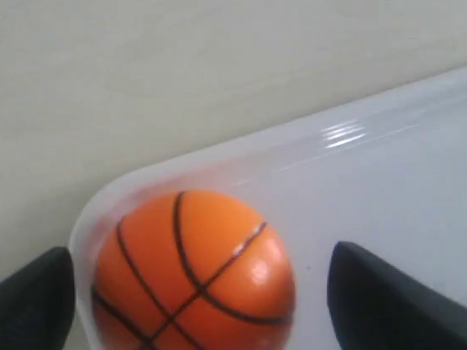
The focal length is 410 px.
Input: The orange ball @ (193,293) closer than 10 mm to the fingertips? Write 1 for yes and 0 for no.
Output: 0
